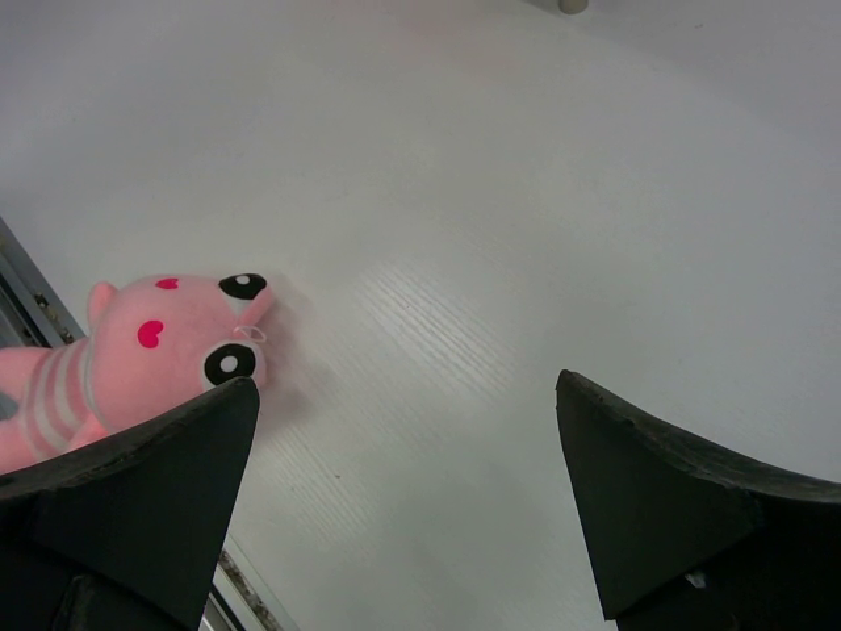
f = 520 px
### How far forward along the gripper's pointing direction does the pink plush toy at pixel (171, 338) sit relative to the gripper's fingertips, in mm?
Around 103 mm

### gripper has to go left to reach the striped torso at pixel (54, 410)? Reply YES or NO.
YES

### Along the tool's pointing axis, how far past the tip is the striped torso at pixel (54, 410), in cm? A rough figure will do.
Around 8 cm

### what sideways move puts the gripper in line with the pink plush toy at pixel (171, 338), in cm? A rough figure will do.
14 cm to the left

